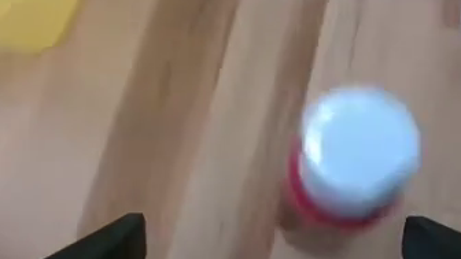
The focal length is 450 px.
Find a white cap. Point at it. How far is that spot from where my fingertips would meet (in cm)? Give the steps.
Where the fingertips would meet: pixel (274, 243), depth ≈ 11.0 cm
White cap: pixel (360, 139), depth ≈ 10.3 cm
Forward = object depth − fingertip depth = 10.3 − 11.0 = -0.7 cm
Right of the fingertips ≈ 1.9 cm
Down from the fingertips ≈ -2.5 cm
Straight-line distance = √(forward² + right² + down²) = √((-0.7)² + 1.9² + (-2.5)²) = 3.2 cm
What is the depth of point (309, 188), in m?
0.109
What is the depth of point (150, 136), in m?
0.214
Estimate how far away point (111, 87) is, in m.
0.223
